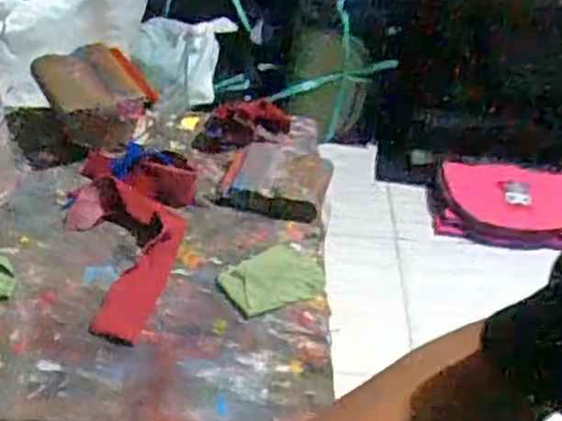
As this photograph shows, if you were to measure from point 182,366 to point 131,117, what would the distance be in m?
0.292

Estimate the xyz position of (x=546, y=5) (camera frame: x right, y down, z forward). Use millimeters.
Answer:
(665, -514, 2098)

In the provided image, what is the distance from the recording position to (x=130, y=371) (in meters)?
0.545

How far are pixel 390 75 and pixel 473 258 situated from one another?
503 mm

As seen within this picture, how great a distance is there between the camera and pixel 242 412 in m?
0.531

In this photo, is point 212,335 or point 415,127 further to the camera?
point 415,127

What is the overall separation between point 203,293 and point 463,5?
1.617 metres

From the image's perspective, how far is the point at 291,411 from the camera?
533 millimetres

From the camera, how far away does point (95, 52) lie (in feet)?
2.589

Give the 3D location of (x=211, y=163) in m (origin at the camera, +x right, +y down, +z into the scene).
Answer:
(-0.074, -0.047, 0.760)

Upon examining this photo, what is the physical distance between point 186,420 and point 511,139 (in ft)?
6.494

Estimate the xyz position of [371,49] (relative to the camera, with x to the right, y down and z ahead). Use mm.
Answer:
(230, -428, 2102)

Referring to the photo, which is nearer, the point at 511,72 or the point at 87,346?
the point at 87,346

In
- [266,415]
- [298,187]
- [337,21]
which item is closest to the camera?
[266,415]

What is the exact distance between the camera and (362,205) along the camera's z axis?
1.764m

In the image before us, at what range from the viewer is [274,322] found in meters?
0.598

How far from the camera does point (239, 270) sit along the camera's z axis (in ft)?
2.098

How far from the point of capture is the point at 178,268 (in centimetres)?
63.8

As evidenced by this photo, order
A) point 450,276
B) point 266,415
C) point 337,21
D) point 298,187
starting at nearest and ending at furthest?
point 266,415 < point 298,187 < point 450,276 < point 337,21

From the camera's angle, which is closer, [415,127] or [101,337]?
[101,337]

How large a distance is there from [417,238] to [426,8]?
65.3cm

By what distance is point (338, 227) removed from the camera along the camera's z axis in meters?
1.711

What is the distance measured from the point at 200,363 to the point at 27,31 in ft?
2.056
